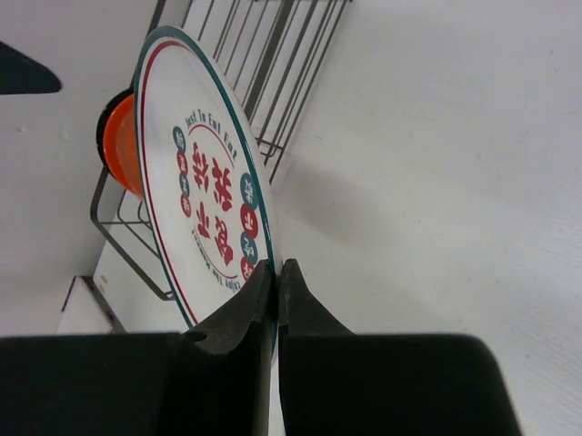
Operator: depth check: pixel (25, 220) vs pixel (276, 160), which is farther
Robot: pixel (25, 220)
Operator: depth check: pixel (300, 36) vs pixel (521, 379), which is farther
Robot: pixel (300, 36)
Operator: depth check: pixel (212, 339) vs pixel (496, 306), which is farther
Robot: pixel (496, 306)
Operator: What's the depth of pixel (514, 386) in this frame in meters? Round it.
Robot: 0.26 meters
